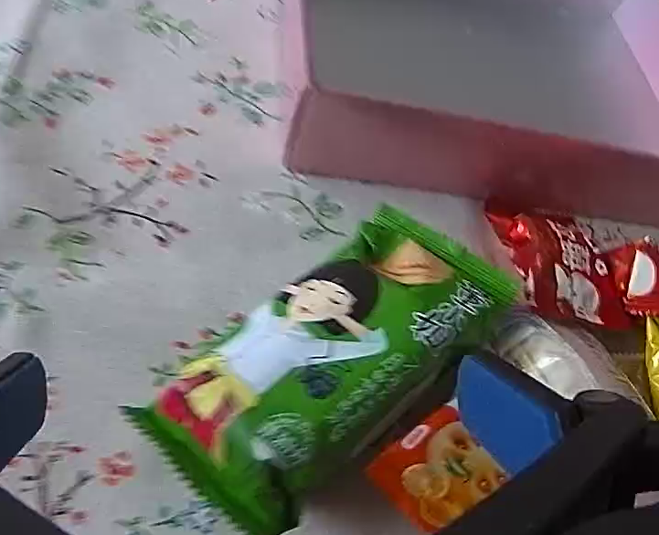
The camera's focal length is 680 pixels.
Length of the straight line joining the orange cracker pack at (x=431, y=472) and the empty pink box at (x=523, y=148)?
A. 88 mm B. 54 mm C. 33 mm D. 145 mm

D.

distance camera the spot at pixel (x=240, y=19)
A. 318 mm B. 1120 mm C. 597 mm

A.

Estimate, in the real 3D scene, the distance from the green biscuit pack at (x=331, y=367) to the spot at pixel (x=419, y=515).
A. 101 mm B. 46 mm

B.

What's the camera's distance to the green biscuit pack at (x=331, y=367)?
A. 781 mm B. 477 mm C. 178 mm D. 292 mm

C.

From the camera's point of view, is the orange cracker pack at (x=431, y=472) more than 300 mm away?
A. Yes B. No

B.

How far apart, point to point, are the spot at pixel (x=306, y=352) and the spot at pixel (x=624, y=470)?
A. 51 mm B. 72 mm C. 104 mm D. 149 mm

C.

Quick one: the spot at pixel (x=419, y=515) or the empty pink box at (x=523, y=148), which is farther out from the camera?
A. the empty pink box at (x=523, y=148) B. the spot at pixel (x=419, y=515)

A.

